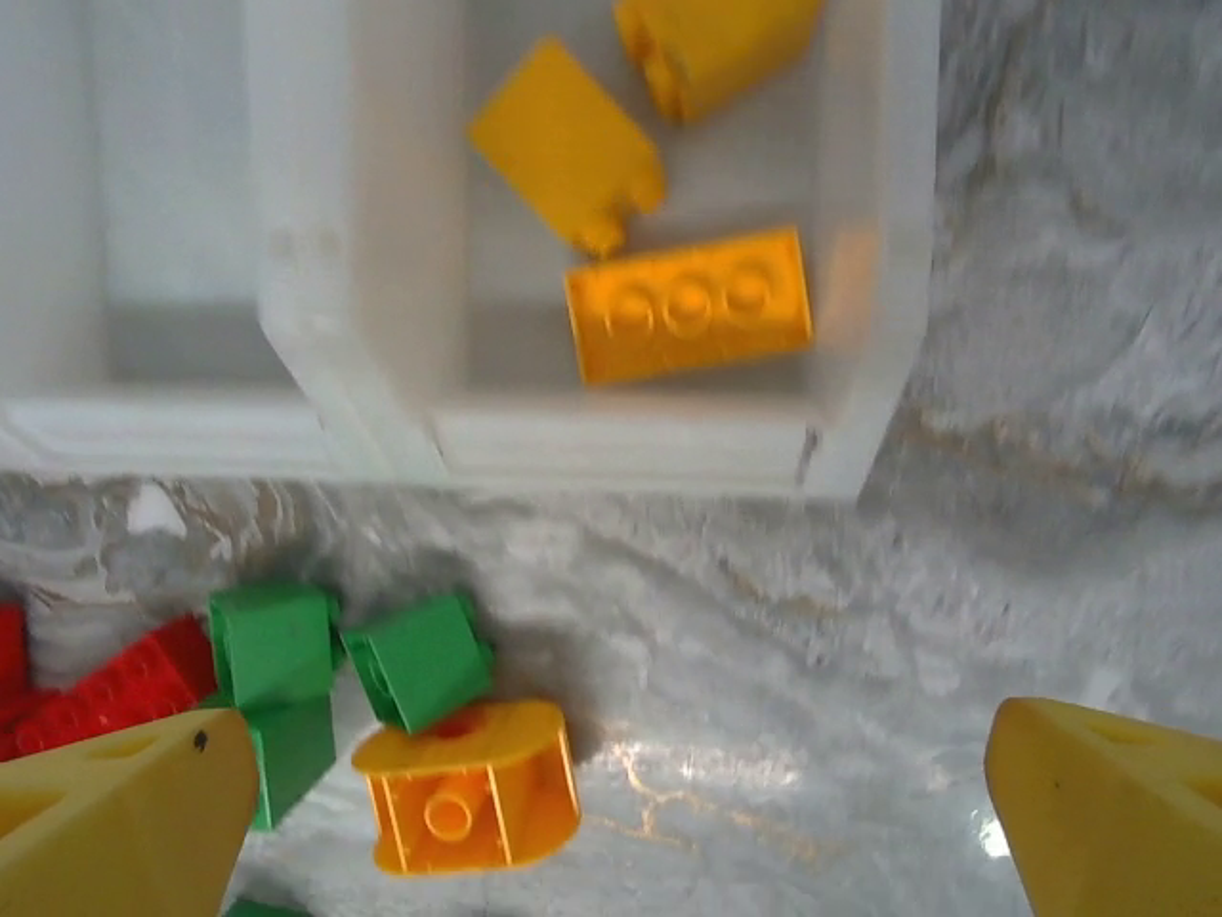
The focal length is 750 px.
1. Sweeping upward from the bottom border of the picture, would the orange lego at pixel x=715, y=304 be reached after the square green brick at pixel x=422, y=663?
yes
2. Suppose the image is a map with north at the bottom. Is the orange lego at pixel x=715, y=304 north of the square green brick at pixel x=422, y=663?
no
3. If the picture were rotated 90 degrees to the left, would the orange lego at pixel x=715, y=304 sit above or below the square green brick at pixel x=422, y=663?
above
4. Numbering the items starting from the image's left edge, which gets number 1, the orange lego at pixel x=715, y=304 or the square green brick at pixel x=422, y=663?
the square green brick
